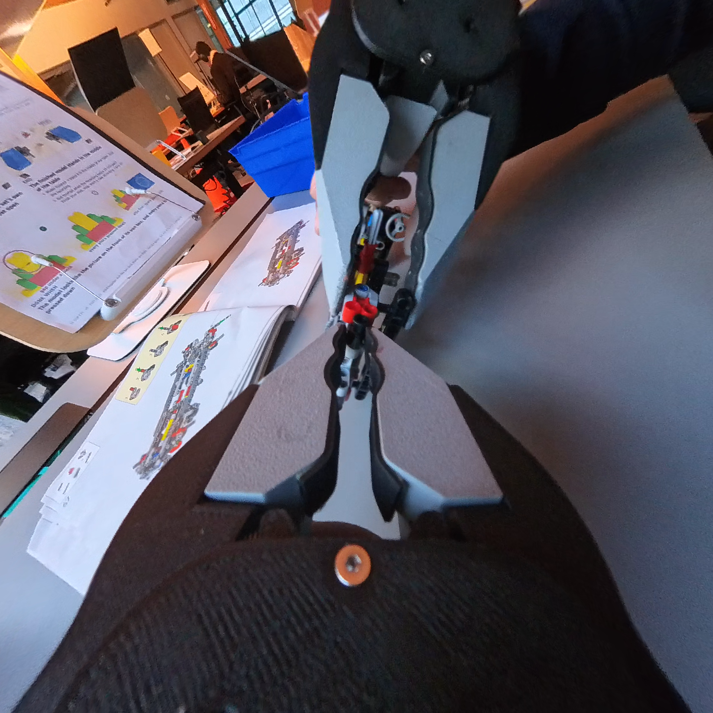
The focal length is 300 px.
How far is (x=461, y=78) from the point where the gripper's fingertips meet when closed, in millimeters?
119

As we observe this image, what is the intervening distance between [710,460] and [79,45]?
7.019 feet

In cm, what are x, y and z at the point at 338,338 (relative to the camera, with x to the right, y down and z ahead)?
(-0.7, -0.7, 12.0)

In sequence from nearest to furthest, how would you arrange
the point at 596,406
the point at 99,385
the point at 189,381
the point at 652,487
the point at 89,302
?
the point at 652,487 < the point at 596,406 < the point at 189,381 < the point at 89,302 < the point at 99,385

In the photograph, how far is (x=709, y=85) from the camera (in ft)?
0.946

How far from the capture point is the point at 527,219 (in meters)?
0.256

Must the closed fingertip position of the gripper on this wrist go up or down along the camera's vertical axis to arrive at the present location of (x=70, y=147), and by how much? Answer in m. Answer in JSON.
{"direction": "up", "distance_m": 0.271}

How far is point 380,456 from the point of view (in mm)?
73

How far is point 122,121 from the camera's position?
4.885 ft

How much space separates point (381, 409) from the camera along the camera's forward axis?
0.086 m

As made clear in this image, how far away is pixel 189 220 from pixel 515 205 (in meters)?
0.446

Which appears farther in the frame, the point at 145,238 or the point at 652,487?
the point at 145,238

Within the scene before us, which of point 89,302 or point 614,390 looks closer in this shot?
point 614,390

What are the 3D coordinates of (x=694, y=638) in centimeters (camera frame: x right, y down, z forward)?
(11.2, 9.3, 9.9)

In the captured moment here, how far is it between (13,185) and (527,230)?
1.888 ft

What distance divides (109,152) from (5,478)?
460 millimetres

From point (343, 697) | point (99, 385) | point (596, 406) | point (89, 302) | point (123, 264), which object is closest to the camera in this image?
point (343, 697)

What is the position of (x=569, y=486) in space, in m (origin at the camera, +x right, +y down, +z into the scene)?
(0.097, 0.059, 0.137)

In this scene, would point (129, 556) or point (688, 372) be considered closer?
point (129, 556)

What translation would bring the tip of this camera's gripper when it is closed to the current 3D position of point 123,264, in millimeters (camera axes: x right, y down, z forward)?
(-307, -107, 242)

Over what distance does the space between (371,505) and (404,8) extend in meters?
0.233

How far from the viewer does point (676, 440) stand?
0.131 metres

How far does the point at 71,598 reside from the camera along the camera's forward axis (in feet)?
0.702

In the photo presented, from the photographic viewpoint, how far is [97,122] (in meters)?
0.446

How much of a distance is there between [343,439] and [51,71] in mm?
8131

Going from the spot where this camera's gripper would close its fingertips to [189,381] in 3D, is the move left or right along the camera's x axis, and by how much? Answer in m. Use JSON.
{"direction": "left", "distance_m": 0.167}

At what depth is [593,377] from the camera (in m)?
0.160
